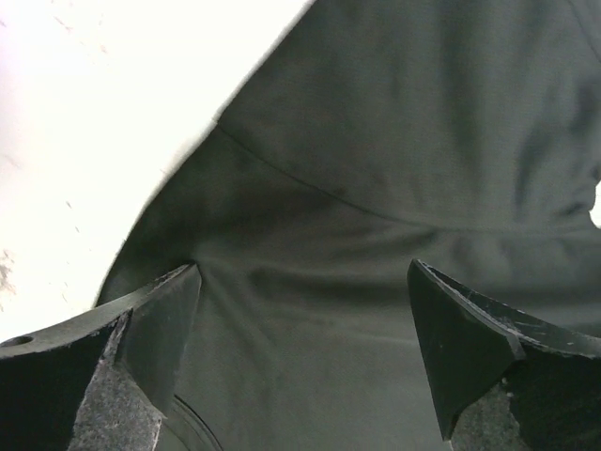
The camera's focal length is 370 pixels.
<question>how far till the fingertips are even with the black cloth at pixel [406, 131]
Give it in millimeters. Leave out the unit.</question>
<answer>52</answer>
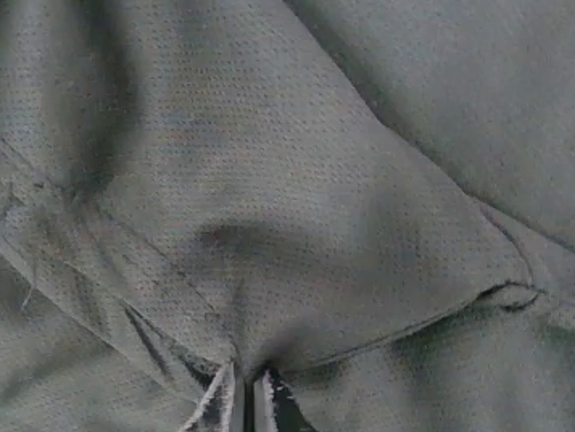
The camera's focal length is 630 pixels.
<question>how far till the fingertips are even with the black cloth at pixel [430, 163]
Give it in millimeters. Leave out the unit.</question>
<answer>27</answer>
